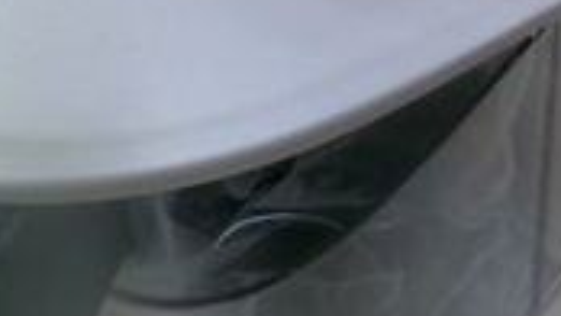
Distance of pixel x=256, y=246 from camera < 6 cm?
no
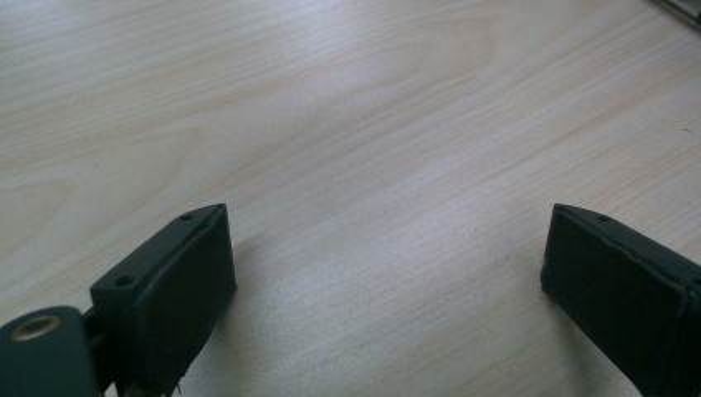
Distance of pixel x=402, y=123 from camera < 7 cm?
no
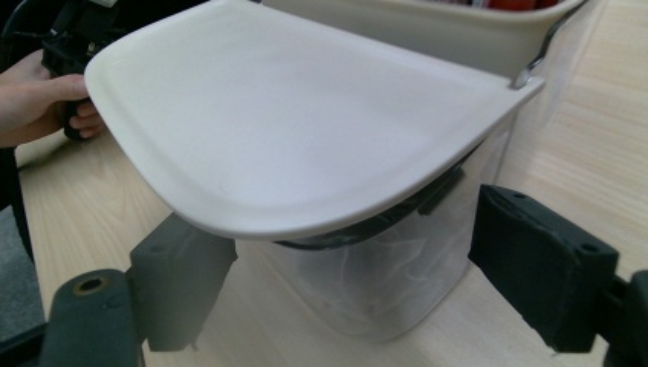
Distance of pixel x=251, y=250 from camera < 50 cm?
yes
